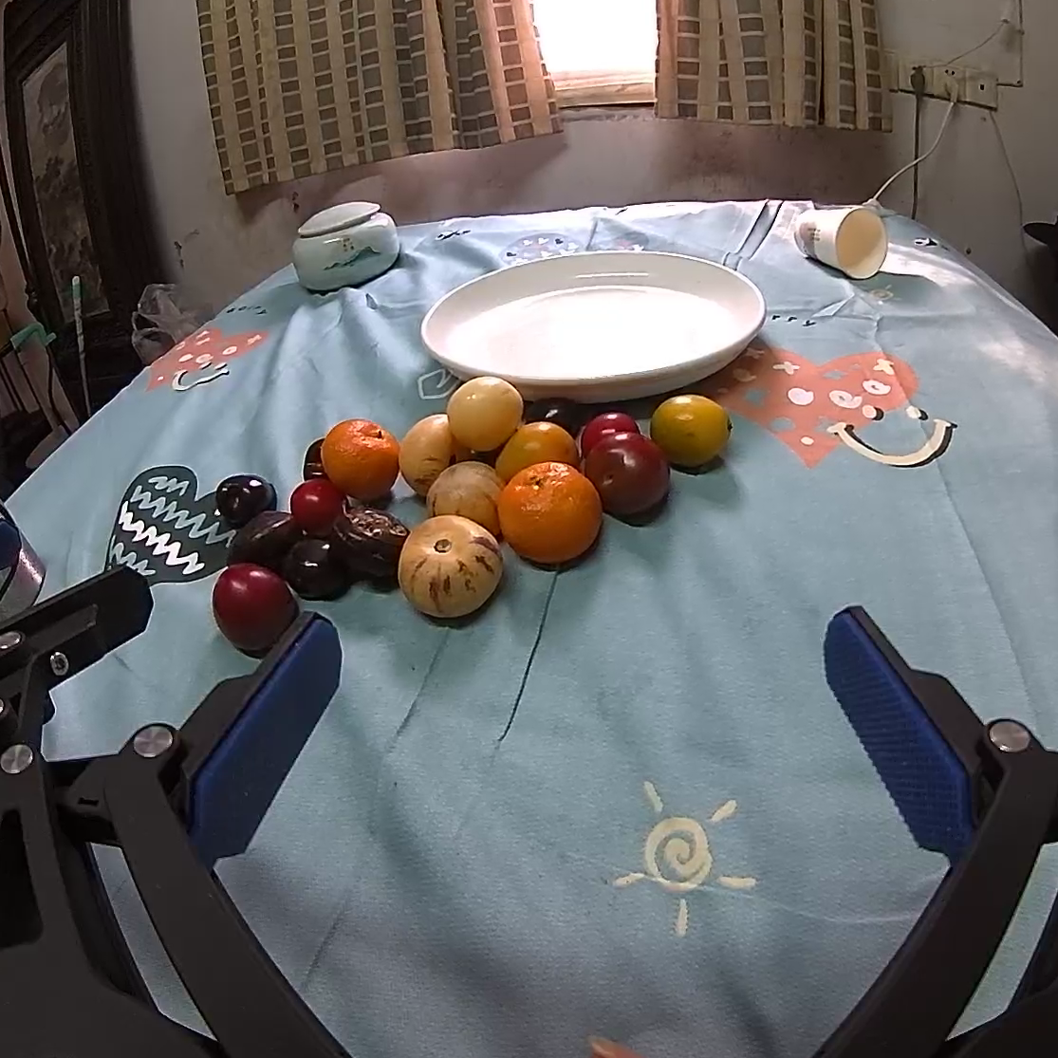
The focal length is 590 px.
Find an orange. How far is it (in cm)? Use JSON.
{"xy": [547, 507], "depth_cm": 25.0}
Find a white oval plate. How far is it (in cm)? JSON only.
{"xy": [589, 326], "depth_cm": 45.6}
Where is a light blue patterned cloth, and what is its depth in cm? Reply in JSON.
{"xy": [647, 837], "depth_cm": 15.4}
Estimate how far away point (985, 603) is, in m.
0.20
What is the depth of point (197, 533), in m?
0.30
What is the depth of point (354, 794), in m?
0.17
